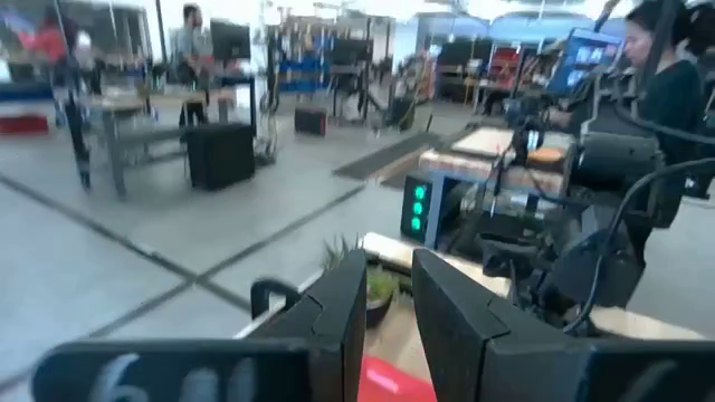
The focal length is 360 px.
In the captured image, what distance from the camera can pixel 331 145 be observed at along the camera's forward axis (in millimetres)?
5312

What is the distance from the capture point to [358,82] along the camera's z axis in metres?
5.42

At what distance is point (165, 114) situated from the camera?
3682mm

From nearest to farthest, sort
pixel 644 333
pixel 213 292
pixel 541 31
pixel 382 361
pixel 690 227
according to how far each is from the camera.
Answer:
pixel 382 361 → pixel 644 333 → pixel 213 292 → pixel 690 227 → pixel 541 31

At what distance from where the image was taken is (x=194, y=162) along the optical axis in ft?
11.22

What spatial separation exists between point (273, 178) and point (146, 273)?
76.63 inches

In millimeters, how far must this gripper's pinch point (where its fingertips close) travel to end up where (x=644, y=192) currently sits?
333

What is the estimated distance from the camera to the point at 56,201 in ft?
10.06

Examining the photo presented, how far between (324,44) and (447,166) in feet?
14.20

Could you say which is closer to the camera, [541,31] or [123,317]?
[123,317]

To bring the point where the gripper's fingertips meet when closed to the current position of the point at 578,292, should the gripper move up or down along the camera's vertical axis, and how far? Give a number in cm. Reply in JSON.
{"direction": "down", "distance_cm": 6.3}

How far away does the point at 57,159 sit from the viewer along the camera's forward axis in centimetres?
406.5

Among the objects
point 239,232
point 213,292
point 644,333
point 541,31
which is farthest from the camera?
point 541,31

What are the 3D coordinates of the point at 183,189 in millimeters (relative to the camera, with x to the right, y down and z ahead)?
(-1714, -148, 3509)

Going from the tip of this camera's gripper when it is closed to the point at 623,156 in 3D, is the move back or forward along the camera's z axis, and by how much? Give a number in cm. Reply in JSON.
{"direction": "forward", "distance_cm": 22.5}

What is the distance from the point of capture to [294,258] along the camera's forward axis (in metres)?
2.47

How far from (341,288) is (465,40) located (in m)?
5.61

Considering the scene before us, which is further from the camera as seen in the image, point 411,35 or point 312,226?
point 411,35

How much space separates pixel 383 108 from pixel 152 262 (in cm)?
406.6

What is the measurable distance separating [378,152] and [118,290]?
12.100 feet

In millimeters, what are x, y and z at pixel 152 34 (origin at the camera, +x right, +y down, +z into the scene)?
(-2246, -1847, 3880)

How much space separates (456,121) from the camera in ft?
17.81

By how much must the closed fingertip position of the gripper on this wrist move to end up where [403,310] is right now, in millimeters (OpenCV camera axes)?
(67, 168, 525)

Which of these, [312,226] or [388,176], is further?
[388,176]

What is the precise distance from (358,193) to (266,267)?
1.54 m

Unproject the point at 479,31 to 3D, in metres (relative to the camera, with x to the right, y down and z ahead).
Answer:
(1.633, -2.351, 4.893)

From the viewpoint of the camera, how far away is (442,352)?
0.253ft
